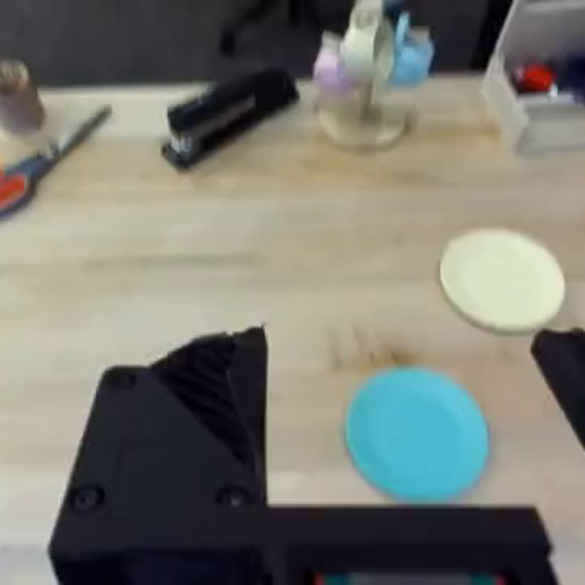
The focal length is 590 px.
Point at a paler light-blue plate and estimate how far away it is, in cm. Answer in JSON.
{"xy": [413, 424], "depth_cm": 49.0}
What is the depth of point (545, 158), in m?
0.658
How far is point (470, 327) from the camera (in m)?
0.543
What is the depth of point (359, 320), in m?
0.552
